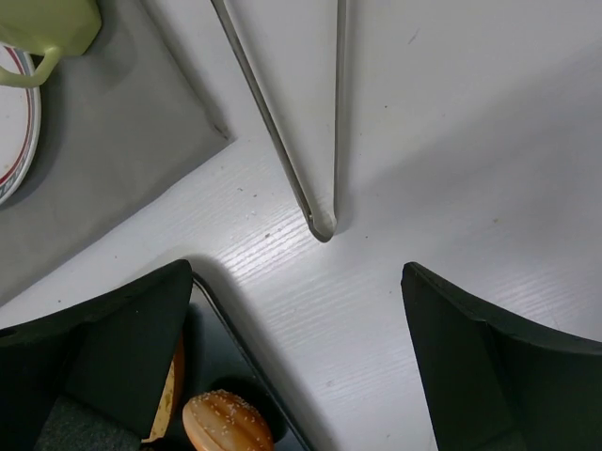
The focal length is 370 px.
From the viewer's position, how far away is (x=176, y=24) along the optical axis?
11.62 inches

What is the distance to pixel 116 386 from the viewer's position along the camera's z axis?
95 mm

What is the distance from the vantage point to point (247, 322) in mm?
311

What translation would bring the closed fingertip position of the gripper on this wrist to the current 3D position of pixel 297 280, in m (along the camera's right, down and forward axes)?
(-0.004, 0.027, 0.148)

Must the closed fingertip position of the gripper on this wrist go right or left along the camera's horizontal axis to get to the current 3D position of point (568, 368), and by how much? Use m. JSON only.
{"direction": "right", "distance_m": 0.043}

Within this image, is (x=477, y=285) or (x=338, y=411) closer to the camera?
(x=477, y=285)

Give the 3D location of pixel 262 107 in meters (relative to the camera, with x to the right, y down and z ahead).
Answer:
(-0.036, -0.090, 0.288)

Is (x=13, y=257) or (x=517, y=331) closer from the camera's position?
(x=517, y=331)

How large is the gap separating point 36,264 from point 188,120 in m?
0.208

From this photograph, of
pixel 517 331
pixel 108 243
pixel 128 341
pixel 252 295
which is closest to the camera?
pixel 517 331

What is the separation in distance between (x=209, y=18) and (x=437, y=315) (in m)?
0.288

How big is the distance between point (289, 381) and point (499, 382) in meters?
0.262

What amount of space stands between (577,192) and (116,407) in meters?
0.286

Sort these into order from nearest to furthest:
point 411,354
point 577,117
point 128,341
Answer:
1. point 128,341
2. point 577,117
3. point 411,354

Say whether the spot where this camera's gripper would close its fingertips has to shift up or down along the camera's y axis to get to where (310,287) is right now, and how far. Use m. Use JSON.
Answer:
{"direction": "down", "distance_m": 0.033}

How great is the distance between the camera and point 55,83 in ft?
1.049

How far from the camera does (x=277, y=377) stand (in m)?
0.310

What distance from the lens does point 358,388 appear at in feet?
0.971

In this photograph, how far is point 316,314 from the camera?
0.974 ft

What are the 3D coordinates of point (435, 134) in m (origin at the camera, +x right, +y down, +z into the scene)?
(0.091, -0.063, 0.263)

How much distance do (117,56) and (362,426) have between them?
0.366 m

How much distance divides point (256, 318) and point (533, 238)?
219mm

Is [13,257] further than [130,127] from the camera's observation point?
Yes

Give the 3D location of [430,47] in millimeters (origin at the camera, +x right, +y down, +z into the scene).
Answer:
(85, -124, 258)

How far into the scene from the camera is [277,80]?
284 mm

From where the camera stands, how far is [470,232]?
265 mm

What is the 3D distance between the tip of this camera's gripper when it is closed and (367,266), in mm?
145
